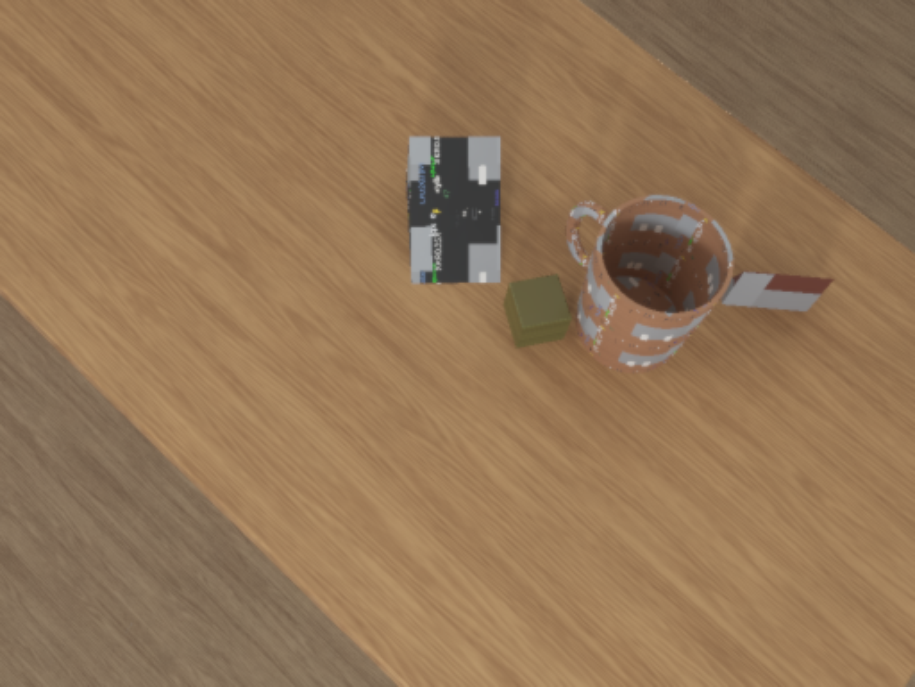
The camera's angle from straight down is 25°.
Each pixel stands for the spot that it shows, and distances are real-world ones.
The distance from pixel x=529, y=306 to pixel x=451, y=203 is 0.105 meters.
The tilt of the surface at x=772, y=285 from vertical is 0°.
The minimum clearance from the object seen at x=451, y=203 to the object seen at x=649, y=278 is 0.052 meters.
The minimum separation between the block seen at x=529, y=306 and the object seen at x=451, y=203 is 0.019 meters.
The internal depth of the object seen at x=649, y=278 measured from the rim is 0.105 meters.
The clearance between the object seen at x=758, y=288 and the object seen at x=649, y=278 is 0.033 meters.
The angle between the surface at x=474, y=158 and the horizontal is 34°.
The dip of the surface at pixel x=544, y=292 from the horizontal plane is 0°.
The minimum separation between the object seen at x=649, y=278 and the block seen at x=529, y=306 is 0.010 meters.
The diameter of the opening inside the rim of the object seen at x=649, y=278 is 0.087 meters.
